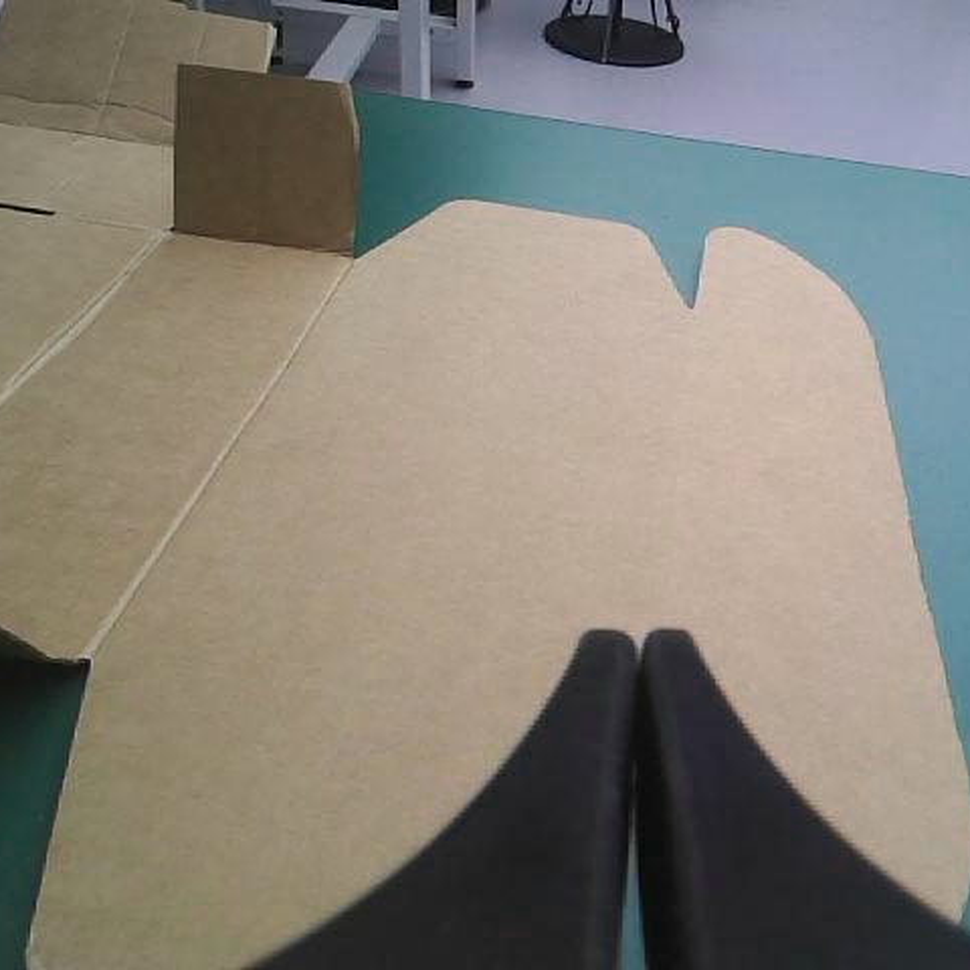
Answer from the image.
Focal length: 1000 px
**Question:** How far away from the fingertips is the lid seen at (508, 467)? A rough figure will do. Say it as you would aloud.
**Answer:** thirty centimetres

